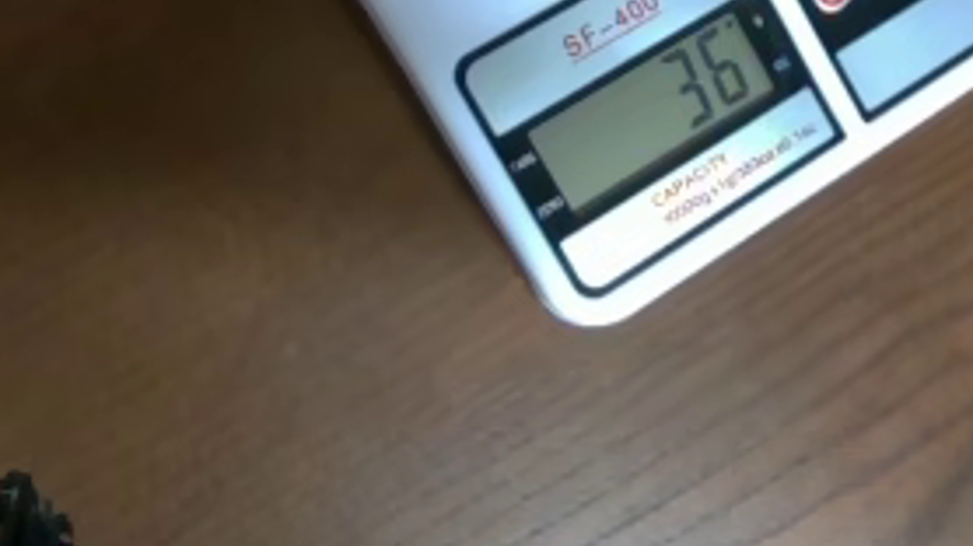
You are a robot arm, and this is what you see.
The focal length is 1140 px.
Question: If this image were projected onto a see-through screen, is the display on the right or left for viewers behind the screen?
A) right
B) left
Answer: B

Question: Of left or right, which half of the picture contains the display?
A) right
B) left
Answer: A

